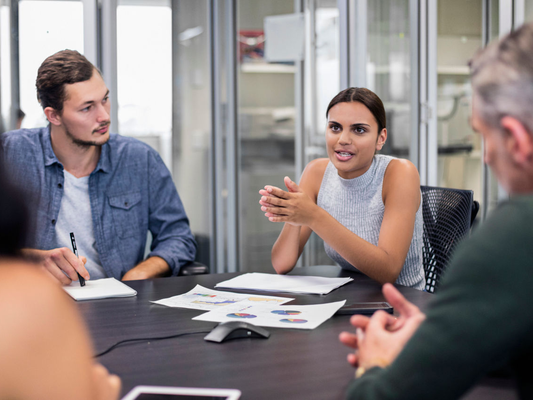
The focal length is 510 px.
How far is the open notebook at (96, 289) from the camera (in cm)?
157.2
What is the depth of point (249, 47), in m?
4.020
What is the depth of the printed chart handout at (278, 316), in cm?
126.8
